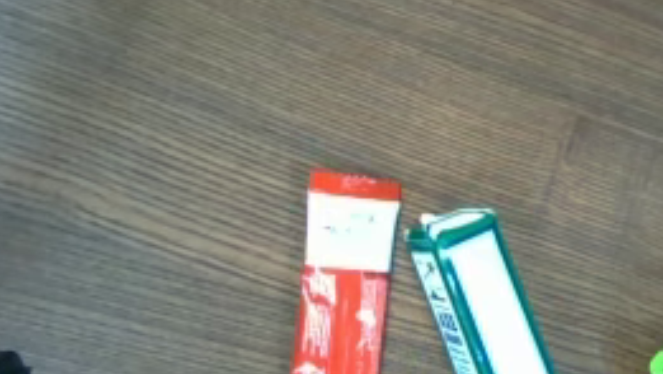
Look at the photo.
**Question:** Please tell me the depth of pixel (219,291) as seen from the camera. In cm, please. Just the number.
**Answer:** 29.4

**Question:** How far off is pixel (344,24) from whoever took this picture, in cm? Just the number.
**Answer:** 30.5

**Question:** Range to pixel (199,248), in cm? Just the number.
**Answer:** 29.4

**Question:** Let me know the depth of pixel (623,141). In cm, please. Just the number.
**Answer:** 31.9

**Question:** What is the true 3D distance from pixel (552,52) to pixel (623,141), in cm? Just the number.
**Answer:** 4.6

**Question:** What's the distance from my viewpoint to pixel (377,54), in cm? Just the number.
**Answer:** 30.6

